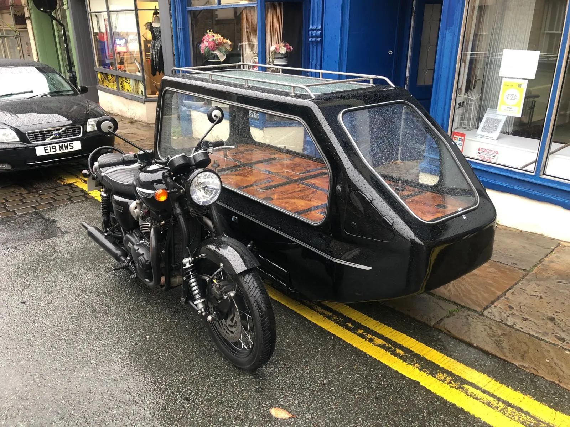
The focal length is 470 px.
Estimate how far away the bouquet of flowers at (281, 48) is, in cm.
787.5
